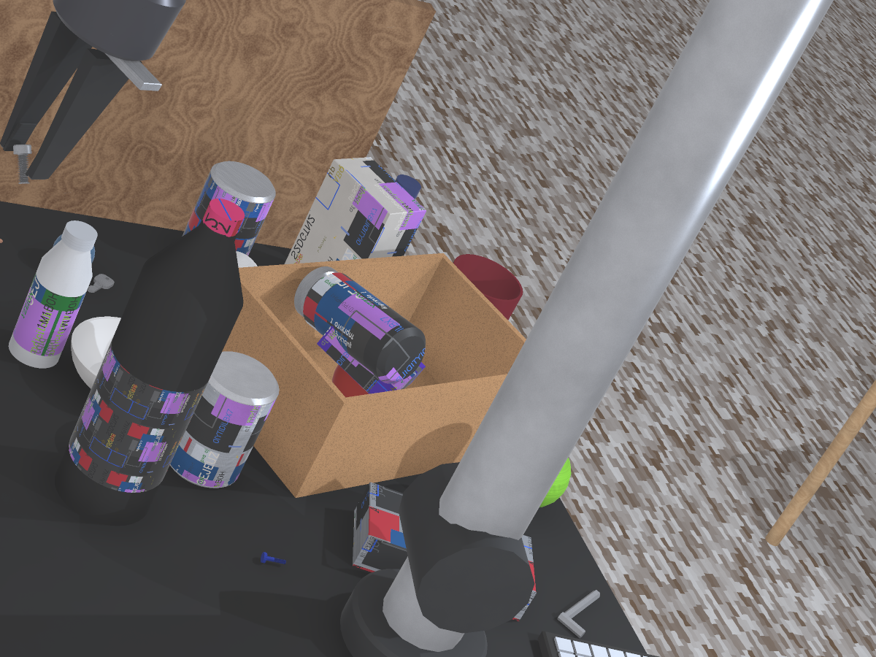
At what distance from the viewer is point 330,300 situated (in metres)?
1.778

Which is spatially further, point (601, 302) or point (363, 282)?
point (363, 282)

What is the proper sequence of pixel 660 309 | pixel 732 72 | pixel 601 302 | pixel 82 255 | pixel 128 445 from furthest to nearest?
pixel 660 309
pixel 82 255
pixel 128 445
pixel 601 302
pixel 732 72

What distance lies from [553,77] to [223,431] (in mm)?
3295

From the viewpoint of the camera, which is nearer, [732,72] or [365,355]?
[732,72]

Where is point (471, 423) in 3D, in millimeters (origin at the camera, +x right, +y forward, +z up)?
(34, 1829, -96)

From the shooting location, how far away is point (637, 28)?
17.726ft

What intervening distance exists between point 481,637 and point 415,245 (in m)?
2.157

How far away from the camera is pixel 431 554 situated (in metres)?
1.492

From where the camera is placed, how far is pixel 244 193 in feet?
6.257

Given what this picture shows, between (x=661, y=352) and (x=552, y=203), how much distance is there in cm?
53.5

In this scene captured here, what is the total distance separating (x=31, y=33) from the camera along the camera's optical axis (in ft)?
6.896

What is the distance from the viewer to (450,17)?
189.89 inches

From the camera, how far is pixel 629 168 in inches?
52.78

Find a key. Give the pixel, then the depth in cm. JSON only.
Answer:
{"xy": [101, 283], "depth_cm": 185.5}

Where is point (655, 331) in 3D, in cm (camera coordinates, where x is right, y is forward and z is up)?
(46.7, 387.2, -0.5)

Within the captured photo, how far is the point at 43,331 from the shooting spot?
168.1 centimetres

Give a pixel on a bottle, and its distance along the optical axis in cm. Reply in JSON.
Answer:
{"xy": [55, 298], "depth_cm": 166.1}

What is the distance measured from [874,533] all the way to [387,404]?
2.107 m
